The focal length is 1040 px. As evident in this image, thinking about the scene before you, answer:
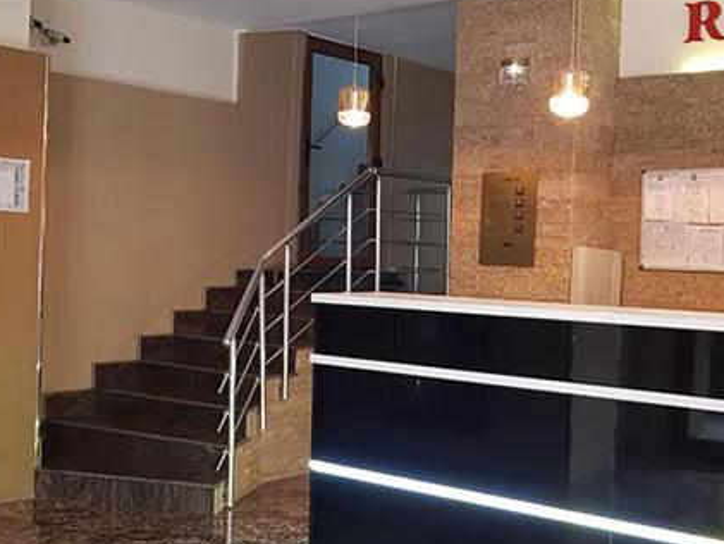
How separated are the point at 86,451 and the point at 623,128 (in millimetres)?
4067

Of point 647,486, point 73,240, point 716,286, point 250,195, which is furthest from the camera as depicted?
point 250,195

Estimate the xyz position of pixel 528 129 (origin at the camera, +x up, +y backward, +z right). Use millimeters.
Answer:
(900, -6555, 1061)

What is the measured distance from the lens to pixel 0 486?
6.37 meters

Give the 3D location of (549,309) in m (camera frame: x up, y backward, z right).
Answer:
(-0.14, -4.01, 0.73)

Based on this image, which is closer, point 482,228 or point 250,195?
point 482,228

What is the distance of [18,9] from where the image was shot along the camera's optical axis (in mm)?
6408

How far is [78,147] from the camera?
741 cm

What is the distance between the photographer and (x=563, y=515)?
392 cm

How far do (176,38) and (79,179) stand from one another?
1.41 metres

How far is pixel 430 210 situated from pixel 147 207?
134 inches

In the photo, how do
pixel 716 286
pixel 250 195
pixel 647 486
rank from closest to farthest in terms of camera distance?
pixel 647 486
pixel 716 286
pixel 250 195

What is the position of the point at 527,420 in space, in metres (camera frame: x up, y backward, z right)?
(-0.58, -4.03, 0.65)

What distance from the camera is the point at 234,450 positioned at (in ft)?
21.0

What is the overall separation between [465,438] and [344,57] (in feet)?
19.8

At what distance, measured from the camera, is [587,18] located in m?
6.42

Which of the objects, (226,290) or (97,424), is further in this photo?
(226,290)

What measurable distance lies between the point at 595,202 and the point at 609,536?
3175 millimetres

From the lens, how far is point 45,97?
6.44m

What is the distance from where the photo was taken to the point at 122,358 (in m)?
7.83

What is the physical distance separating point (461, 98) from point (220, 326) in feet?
8.79

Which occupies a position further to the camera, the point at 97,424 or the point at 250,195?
the point at 250,195

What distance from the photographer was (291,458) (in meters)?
7.13
